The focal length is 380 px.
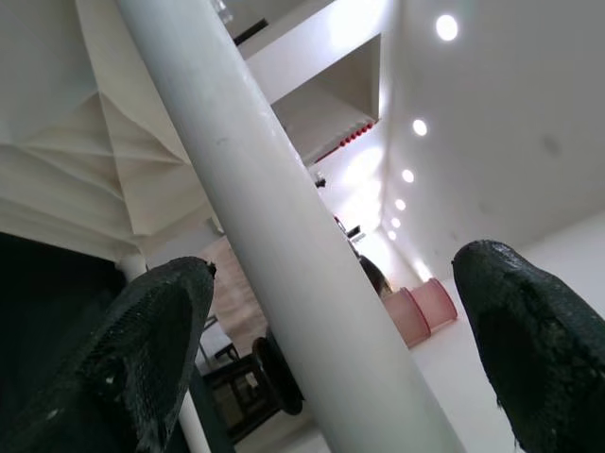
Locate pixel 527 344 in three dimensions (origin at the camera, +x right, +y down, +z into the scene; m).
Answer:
(0.041, 0.022, 0.069)

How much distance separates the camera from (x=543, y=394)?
66mm

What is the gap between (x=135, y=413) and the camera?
0.207ft

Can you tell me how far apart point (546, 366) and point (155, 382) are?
0.07 m

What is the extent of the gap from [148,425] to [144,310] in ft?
0.07

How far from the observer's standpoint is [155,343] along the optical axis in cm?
7.0

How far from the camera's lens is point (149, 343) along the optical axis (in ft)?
0.22

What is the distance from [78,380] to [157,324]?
1.6 cm

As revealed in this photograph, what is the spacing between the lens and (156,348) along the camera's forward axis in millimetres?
70

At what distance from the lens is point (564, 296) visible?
69 millimetres

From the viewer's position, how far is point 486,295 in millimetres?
83

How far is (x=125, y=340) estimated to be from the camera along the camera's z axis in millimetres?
64

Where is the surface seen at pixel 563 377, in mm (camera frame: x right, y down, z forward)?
(42, 25, 61)

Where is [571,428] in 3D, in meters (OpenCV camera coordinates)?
(0.043, 0.033, 0.061)

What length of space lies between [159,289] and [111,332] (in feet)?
0.04

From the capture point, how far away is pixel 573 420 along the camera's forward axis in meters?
0.06
